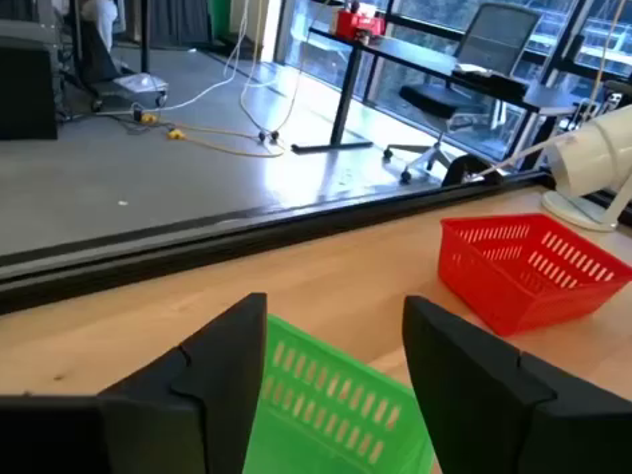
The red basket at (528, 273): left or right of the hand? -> Right
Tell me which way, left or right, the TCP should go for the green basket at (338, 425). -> Right
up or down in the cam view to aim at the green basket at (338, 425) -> Down
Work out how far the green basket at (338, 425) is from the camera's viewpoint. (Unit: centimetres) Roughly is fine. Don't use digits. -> Twenty-four centimetres
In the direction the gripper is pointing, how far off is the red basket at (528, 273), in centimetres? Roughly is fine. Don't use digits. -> Thirty-two centimetres
